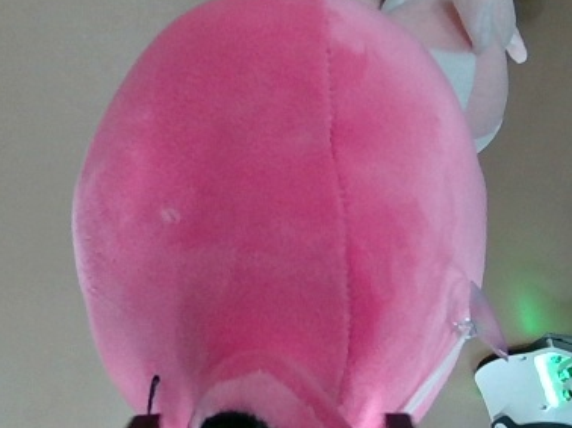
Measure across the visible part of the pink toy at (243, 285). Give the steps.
True size ≈ 12.0 cm
Endpoints: (82, 285), (477, 285)
Apparent size = 477 - 82 = 395 px
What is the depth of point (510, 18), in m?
0.425
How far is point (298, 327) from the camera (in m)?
0.147
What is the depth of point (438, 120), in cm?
17.8
